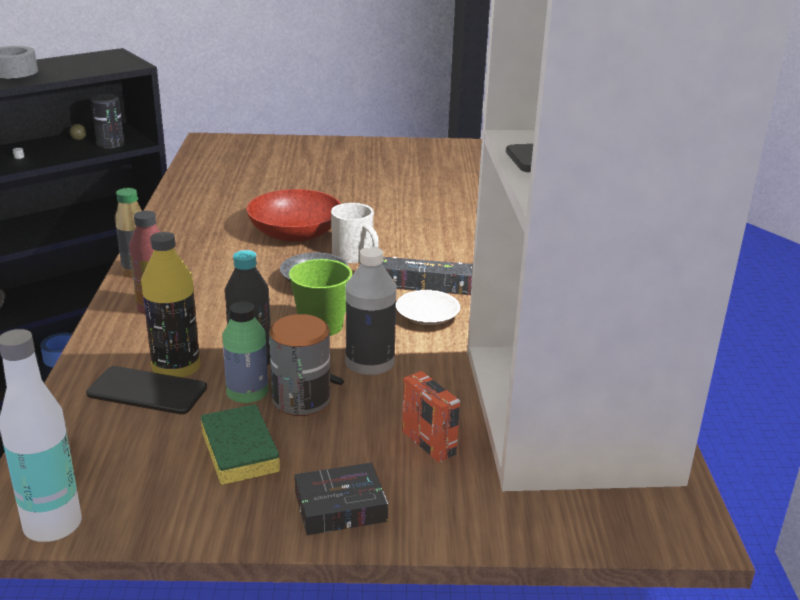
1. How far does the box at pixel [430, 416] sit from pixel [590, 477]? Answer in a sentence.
Pixel [590, 477] and the box at pixel [430, 416] sit about 0.19 meters from each other.
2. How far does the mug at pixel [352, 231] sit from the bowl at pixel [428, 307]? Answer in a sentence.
The bowl at pixel [428, 307] and the mug at pixel [352, 231] sit about 0.20 meters from each other.
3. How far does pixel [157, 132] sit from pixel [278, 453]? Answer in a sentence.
Pixel [278, 453] and pixel [157, 132] sit about 1.48 meters from each other.
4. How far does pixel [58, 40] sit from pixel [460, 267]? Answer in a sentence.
Pixel [460, 267] and pixel [58, 40] sit about 2.33 meters from each other.
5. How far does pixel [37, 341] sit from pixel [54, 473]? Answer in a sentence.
Pixel [54, 473] and pixel [37, 341] sit about 1.80 meters from each other.
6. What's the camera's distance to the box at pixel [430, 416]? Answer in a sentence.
Seen from the camera, the box at pixel [430, 416] lies at a depth of 1.09 meters.
